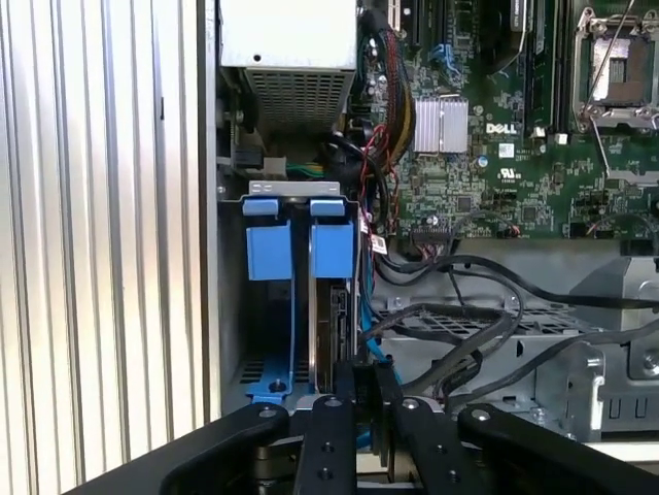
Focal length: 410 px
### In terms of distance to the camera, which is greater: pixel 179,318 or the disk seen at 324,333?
pixel 179,318

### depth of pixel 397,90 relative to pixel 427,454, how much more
around 174 millimetres

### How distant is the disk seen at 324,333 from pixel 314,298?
around 19 millimetres

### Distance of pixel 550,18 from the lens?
around 310 millimetres

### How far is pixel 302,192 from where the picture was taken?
around 198 millimetres

